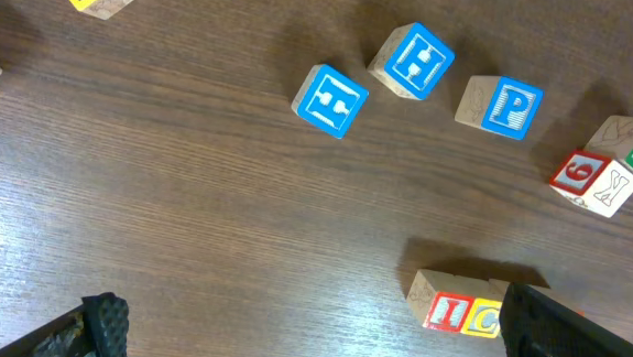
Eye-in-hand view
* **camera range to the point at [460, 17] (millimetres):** 223
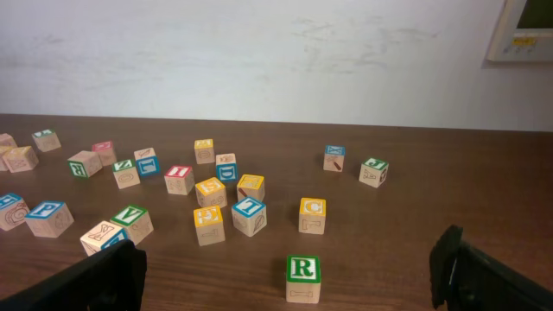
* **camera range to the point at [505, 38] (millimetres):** 497
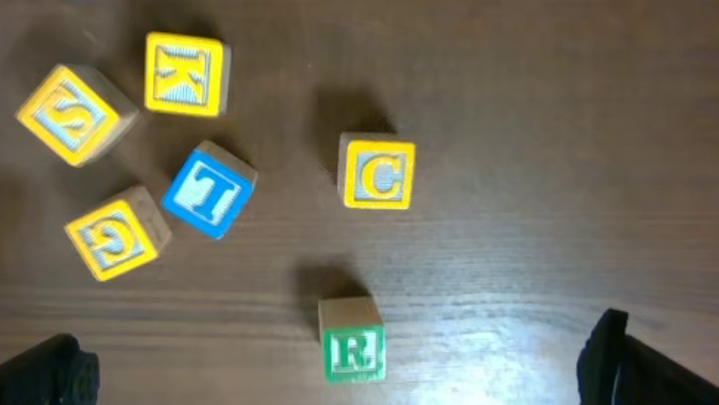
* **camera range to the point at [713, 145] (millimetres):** 270
